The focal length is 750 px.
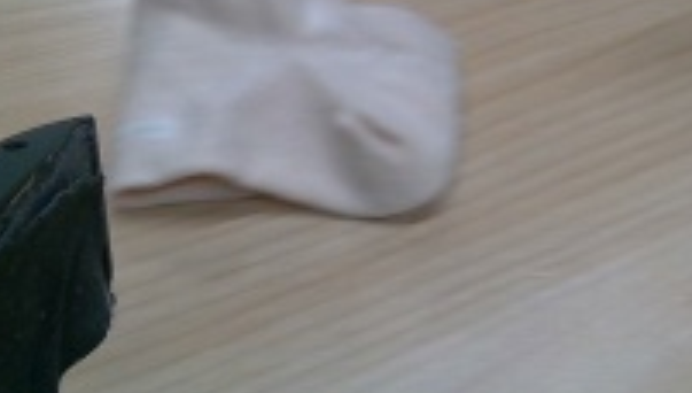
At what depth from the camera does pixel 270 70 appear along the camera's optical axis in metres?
0.203

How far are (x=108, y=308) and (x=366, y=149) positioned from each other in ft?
0.347

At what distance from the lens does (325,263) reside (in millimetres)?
186

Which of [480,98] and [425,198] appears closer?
[425,198]

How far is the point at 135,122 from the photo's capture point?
0.643 feet

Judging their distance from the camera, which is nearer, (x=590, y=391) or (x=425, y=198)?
(x=590, y=391)

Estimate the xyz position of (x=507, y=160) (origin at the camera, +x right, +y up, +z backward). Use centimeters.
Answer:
(4.6, 1.1, -21.2)

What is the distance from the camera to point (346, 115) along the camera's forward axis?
19.5cm

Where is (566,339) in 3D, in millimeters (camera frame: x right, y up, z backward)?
(51, -33, -175)

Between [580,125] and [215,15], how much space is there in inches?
4.43

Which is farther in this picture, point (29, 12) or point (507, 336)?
point (29, 12)

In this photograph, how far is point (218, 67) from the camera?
0.204 m

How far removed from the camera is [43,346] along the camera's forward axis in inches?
3.15

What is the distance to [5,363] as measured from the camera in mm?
73

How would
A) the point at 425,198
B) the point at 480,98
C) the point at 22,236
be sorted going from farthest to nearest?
the point at 480,98
the point at 425,198
the point at 22,236

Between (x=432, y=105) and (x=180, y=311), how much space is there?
88mm

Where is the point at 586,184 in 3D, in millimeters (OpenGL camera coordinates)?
(67, 4, -207)

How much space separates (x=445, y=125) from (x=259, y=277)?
67 millimetres

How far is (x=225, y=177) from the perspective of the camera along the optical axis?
0.188m

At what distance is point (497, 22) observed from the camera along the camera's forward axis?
0.254 m

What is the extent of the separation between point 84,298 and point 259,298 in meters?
0.090

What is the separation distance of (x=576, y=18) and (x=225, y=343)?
0.550 feet

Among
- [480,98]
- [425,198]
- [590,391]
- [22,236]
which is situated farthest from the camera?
[480,98]
